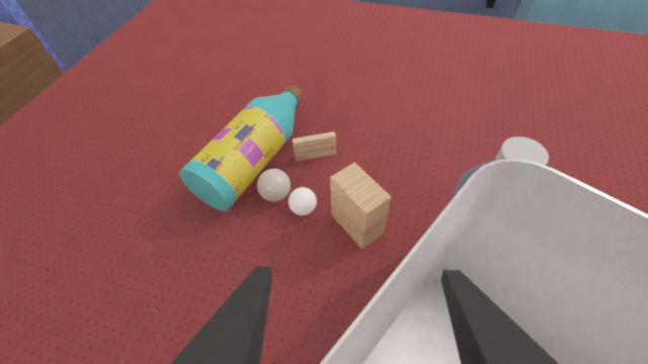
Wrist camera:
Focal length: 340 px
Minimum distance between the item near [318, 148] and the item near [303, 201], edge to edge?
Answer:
~0.060 m
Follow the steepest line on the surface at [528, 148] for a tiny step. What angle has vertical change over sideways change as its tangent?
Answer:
~0°
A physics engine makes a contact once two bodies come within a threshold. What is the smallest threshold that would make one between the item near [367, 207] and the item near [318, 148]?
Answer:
~0.080 m
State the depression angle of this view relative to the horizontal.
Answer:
~53°
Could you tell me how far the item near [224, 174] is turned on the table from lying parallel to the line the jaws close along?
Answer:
~62°
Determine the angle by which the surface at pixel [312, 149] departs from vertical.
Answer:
~0°
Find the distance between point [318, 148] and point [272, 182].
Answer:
~0.088 m
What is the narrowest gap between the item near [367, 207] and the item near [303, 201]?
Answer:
~0.019 m
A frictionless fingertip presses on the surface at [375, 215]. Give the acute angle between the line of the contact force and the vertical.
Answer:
~90°
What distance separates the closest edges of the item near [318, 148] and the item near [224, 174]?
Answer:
~0.012 m
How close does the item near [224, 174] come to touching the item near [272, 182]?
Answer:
~0.006 m
